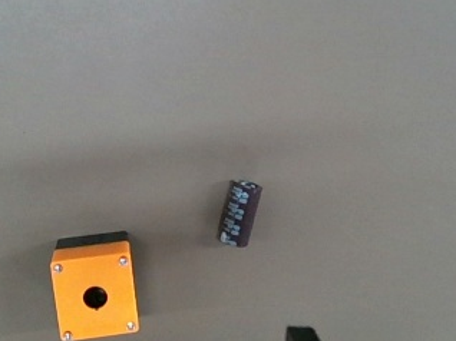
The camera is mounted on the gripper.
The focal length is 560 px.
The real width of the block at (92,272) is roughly 7.3 centimeters.
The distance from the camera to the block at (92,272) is 49.5 centimeters.
